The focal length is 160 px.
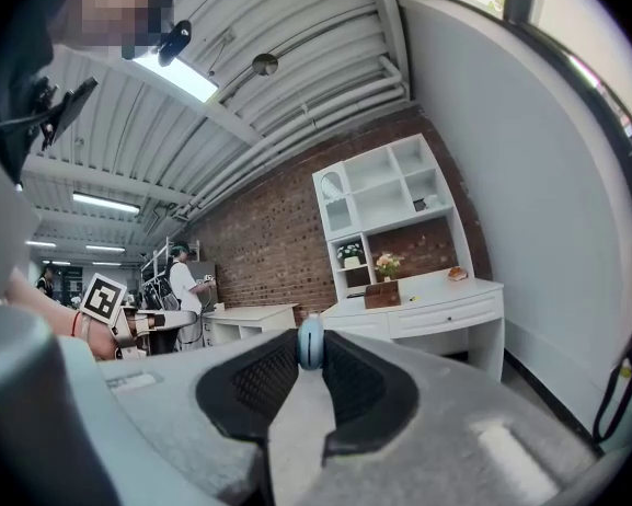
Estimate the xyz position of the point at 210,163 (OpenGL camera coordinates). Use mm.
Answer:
(-1627, 1377, -2097)

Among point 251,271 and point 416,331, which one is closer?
point 416,331

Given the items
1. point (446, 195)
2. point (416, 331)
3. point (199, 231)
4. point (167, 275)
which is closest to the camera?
point (416, 331)

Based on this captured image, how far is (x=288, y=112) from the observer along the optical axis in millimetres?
1619

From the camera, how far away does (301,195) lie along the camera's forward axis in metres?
1.859

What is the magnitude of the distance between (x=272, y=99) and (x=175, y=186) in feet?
7.562

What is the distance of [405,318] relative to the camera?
2.453 ft

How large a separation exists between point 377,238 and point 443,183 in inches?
27.88

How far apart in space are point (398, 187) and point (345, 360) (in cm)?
148.1

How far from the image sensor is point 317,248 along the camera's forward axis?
68.34 inches

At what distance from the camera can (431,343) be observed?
3.515 ft

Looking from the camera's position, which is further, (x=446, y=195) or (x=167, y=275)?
(x=167, y=275)

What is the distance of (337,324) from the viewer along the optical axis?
906mm

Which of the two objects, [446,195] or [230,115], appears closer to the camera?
[446,195]

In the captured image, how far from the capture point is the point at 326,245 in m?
1.690

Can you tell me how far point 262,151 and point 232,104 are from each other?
0.661 metres

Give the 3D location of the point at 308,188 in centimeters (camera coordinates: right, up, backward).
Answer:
(-8.7, 74.2, -182.9)

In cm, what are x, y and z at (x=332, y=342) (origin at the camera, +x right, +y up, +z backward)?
(1.0, -5.5, -9.5)

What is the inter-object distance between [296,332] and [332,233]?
1.242m

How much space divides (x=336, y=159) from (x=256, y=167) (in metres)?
1.077

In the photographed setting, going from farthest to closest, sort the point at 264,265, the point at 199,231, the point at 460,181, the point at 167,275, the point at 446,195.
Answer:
the point at 199,231
the point at 264,265
the point at 167,275
the point at 460,181
the point at 446,195

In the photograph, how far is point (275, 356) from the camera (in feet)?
0.263

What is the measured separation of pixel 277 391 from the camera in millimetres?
78
